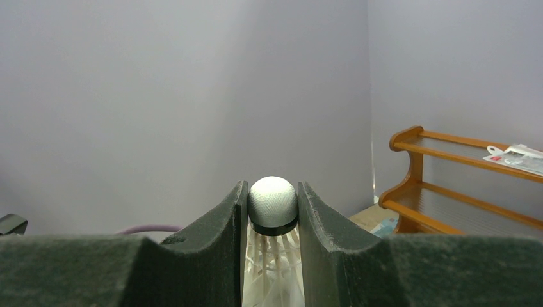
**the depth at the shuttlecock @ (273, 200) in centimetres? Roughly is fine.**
13 cm

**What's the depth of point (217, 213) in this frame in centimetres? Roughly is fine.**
10 cm

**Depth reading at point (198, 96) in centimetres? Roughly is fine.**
63 cm

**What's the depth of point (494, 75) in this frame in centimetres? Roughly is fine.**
52 cm

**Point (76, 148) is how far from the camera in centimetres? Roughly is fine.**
55 cm

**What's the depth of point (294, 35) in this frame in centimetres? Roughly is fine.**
69 cm

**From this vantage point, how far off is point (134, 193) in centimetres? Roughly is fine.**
62 cm

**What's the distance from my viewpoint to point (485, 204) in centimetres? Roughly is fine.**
58 cm

